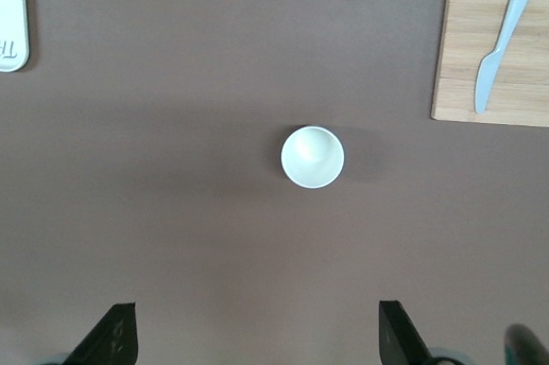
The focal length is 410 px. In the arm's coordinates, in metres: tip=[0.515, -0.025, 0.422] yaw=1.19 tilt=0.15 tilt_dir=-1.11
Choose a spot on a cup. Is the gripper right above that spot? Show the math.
Cup: pixel (311, 157)
Where the gripper would land: (303, 137)
Error right in the picture ≈ 0.011 m
Error up in the picture ≈ -0.025 m
Picture right, in the arm's axes = (cos(yaw), sin(yaw)) = (cos(1.19), sin(1.19)) = (0.372, 0.928)
Picture up, in the arm's axes = (-sin(yaw), cos(yaw)) = (-0.928, 0.372)
Move = error right × picture right + error up × picture up = 0.011 × (0.372, 0.928) + (-0.025) × (-0.928, 0.372) = (0.027, 0.001) m
New position = tip + move = (0.515, -0.025) + (0.027, 0.001) = (0.542, -0.024) m
Distance to move = √(0.027² + 0.001²) = 0.027 m
Lined up (within 0.02 m)? 0.027 ≥ 0.02, so no
